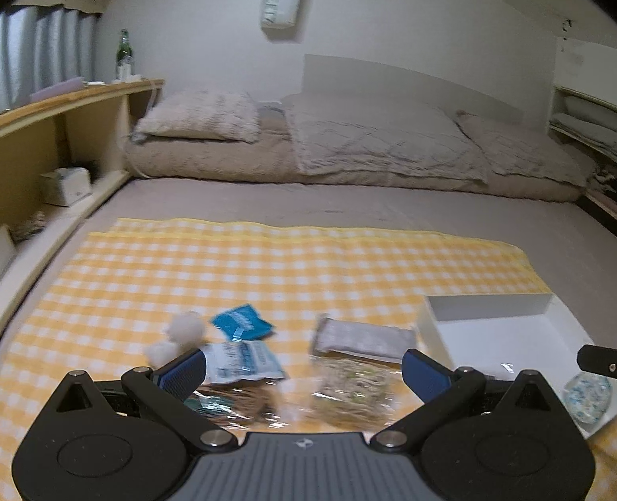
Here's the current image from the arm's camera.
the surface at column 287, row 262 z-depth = 519 millimetres.
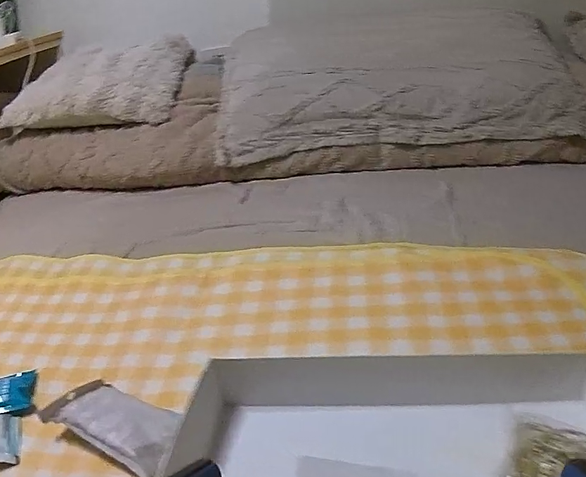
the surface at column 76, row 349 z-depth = 541 millimetres.
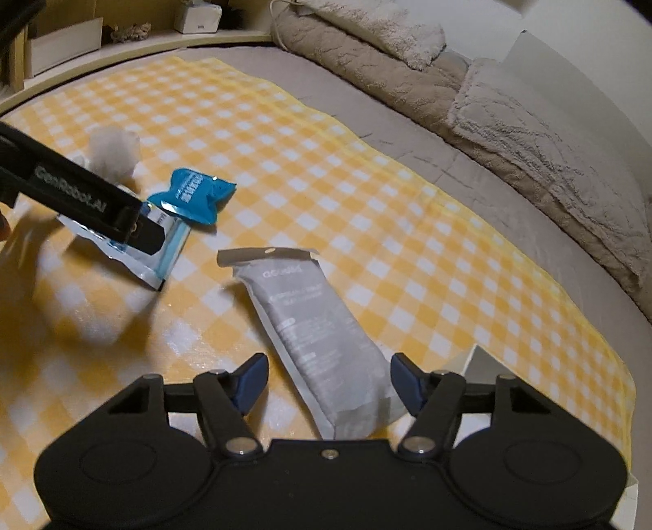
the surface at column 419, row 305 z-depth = 253 millimetres.
